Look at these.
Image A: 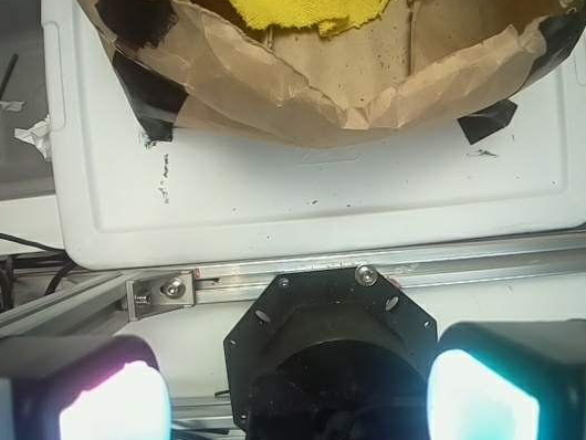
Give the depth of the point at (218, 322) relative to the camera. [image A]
28.7 centimetres

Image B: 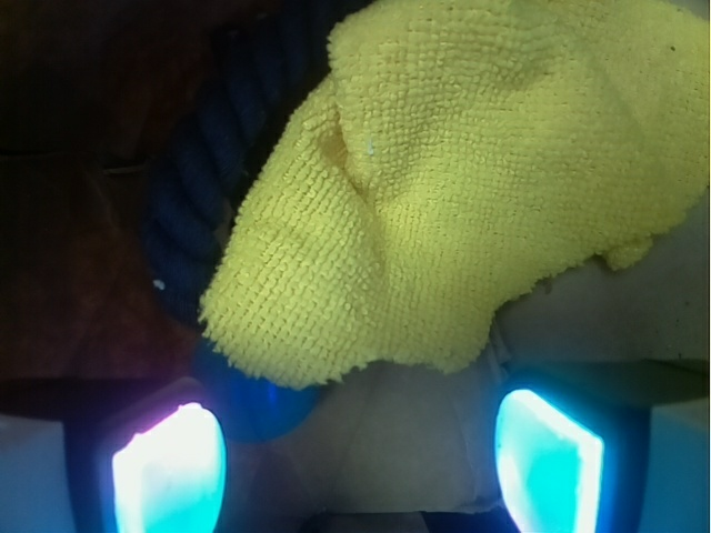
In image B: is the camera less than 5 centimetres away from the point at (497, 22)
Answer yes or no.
no

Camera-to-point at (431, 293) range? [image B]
10.2 centimetres

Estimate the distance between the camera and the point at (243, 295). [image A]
27.8 centimetres

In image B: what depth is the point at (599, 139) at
8.5 centimetres

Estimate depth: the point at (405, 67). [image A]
26.2 centimetres

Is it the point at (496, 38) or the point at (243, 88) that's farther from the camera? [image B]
the point at (243, 88)

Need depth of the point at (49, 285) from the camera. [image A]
29.6 centimetres

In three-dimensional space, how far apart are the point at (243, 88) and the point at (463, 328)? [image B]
9.1 centimetres

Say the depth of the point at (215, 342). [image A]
28.7 centimetres

